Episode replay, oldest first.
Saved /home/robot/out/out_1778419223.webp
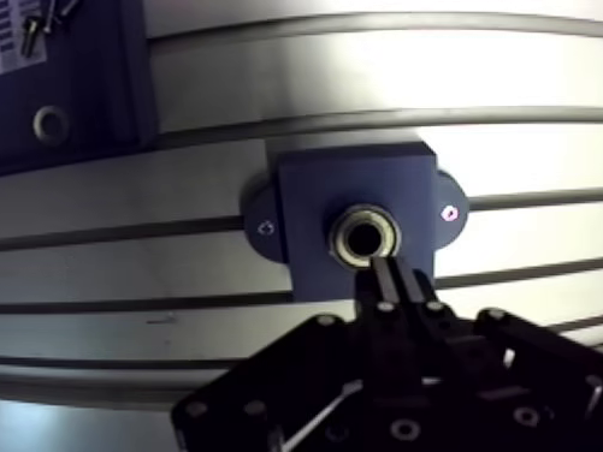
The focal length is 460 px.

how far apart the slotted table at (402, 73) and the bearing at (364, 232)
roughly 0.080 m
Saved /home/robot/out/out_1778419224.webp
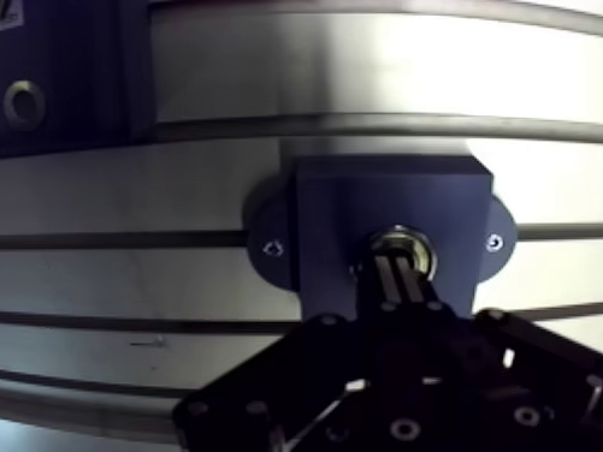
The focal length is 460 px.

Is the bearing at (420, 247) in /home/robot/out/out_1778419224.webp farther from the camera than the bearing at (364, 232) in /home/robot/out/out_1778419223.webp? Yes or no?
no
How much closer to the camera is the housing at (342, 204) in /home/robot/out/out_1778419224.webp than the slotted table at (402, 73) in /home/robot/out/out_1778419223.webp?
0.044 m
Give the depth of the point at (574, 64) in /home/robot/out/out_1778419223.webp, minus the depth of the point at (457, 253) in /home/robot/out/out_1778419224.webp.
0.030 m
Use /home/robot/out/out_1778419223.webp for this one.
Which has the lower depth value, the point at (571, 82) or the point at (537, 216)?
the point at (571, 82)
